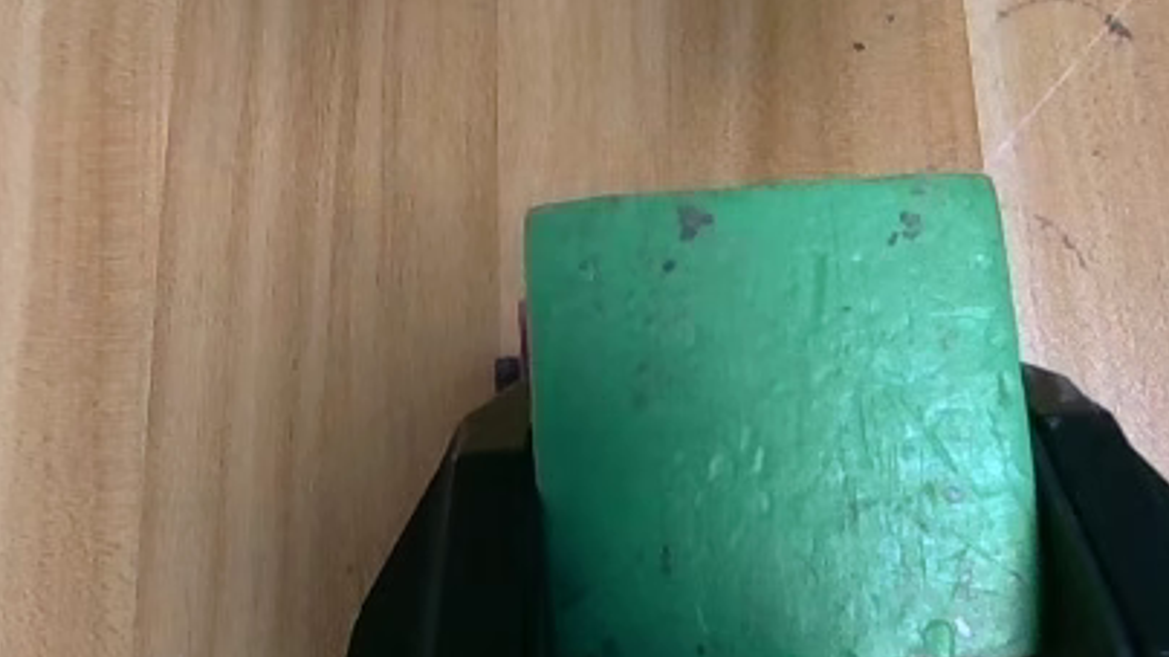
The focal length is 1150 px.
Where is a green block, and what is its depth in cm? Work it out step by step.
Position in the image: (785, 452)
Endpoints: (537, 448), (1022, 412)
Apparent span = √((1022 − 537)² + (448 − 412)²) = 486 px
Real span ≈ 4.2 cm
Distance from the camera = focal length × real span / apparent span = 1150 × 4.2 / 486 = 9.9 cm
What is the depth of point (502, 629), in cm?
8.7
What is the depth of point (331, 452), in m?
0.188
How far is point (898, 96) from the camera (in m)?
0.197
